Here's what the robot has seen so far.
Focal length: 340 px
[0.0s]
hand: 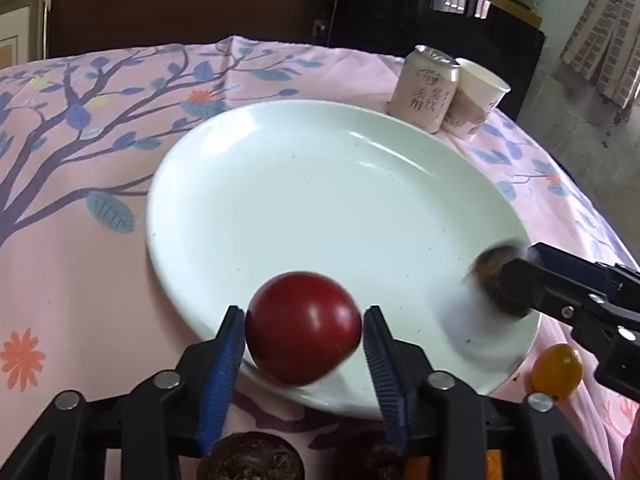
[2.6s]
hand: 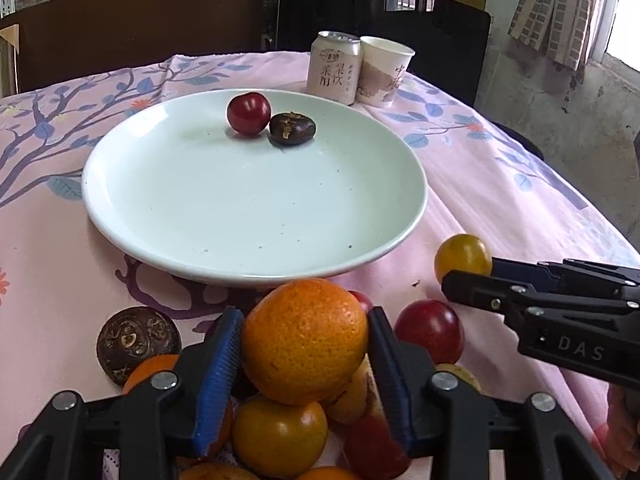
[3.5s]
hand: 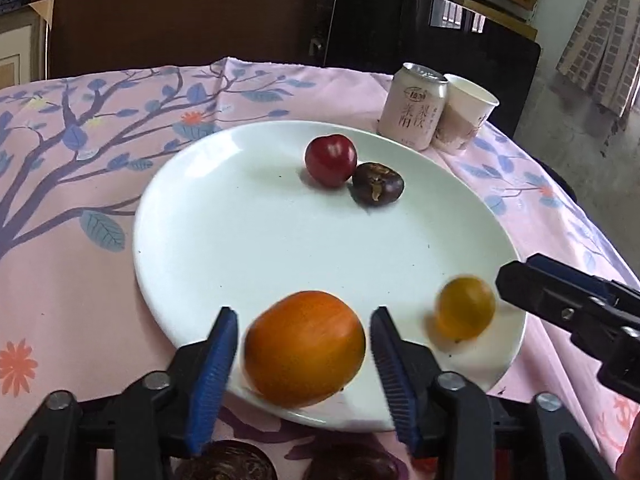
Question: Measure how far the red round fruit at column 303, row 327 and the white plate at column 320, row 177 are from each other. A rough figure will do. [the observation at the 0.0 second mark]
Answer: about 17 centimeters

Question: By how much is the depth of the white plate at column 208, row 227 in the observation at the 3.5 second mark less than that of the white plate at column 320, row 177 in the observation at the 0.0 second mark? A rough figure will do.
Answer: 4 centimeters

